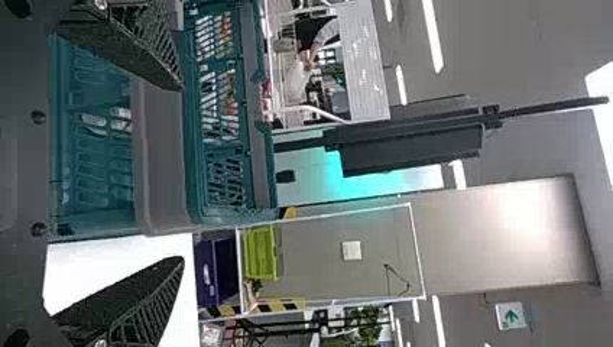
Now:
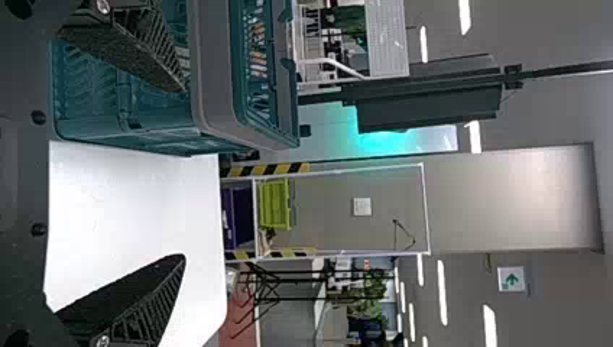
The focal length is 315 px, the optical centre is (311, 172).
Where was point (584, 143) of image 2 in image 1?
[566, 175]
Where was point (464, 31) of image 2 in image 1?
[438, 70]
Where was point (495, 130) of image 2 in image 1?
[478, 165]
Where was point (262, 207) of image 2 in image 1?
[247, 257]
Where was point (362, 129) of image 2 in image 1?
[346, 173]
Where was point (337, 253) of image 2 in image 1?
[328, 303]
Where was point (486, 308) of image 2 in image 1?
[487, 345]
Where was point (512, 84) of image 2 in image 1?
[492, 124]
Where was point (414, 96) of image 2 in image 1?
[396, 139]
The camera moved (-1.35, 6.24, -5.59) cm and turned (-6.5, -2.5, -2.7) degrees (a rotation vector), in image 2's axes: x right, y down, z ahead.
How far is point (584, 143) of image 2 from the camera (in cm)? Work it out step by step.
Same point in image 1: (566, 175)
Lens distortion: small
Corrected for the turn = (566, 175) rotated by (6.5, 2.5, 2.7) degrees = (591, 151)
Parallax in y = 151 − 143 = 8 px, too small to triangulate
Depth ≈ 210.7 cm
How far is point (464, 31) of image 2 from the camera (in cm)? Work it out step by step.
Same point in image 1: (438, 70)
Lens distortion: small
Corrected for the turn = (438, 70) rotated by (6.5, 2.5, 2.7) degrees = (466, 33)
Parallax in x = 466 − 464 = 2 px, too small to triangulate
Depth ≈ 400.1 cm
